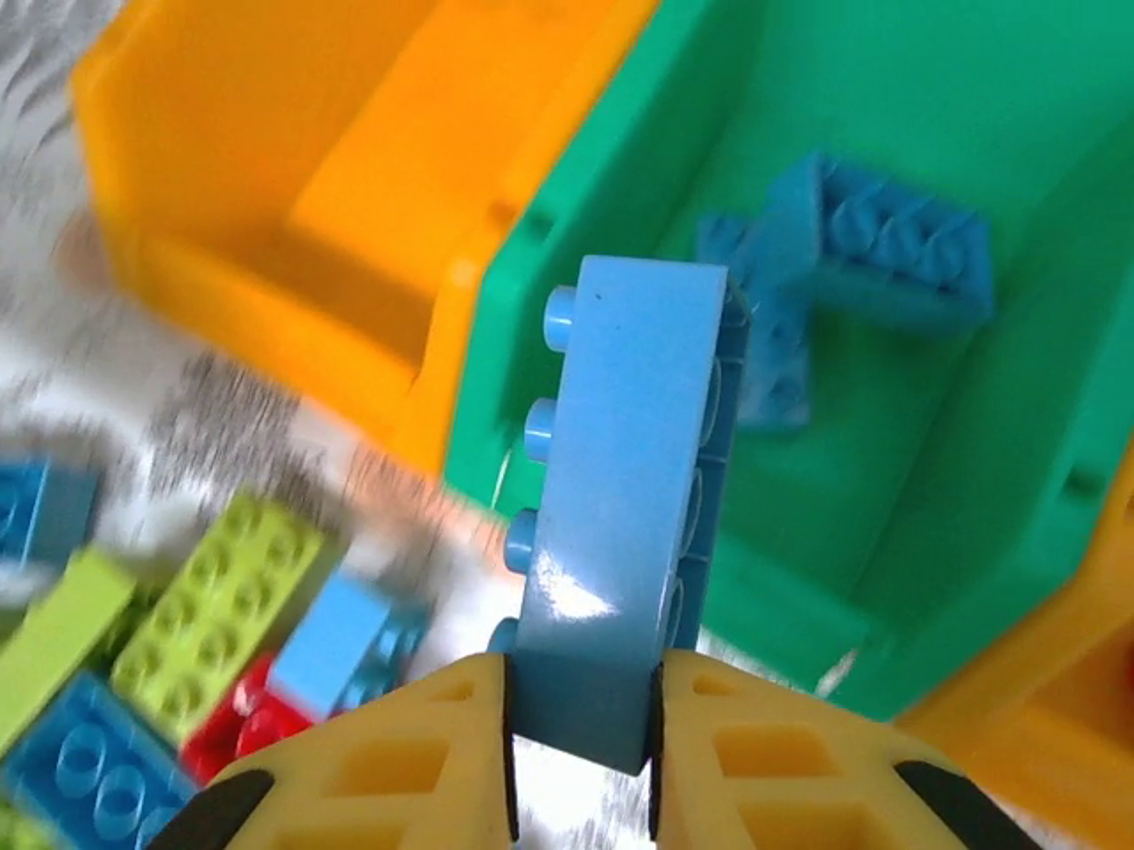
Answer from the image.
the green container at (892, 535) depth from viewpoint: 18.4 cm
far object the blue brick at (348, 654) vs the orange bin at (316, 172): the orange bin
